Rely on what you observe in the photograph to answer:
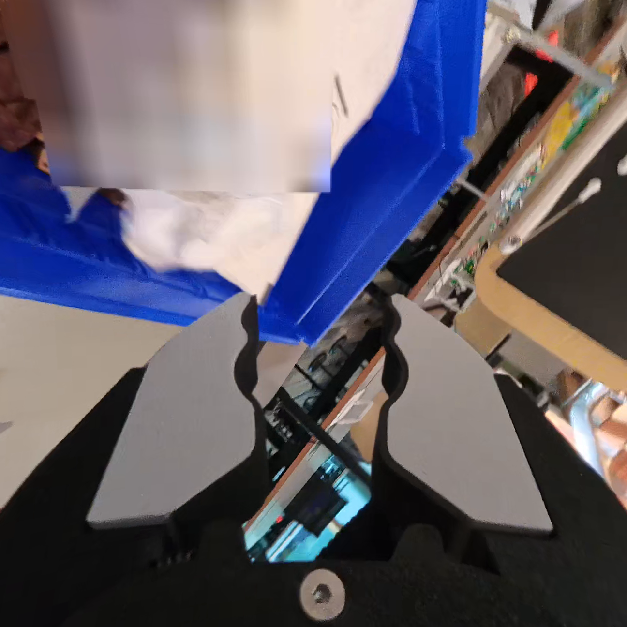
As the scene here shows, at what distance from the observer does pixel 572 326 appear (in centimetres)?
42.4

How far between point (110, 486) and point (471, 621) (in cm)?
5.8

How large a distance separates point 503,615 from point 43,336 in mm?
295

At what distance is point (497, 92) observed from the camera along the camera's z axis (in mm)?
2715

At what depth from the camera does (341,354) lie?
4.193 meters

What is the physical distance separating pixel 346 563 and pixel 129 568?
3.1 centimetres

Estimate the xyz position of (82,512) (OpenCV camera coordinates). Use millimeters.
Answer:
(-37, 32, 62)

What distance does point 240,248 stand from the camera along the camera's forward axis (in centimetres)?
22.6

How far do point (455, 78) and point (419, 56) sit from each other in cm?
2.7

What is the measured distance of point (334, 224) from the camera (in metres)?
0.356

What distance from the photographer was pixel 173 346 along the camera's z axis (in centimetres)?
10.0

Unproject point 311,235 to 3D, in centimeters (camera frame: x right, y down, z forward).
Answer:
(-0.2, -7.2, 36.2)

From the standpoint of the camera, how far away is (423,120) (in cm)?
31.1

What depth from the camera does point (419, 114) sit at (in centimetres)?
30.5

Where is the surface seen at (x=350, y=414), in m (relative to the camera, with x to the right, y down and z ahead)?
(0.193, 0.520, 1.993)

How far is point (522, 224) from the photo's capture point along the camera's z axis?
40.5 centimetres

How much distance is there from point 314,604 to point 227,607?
1.2 centimetres
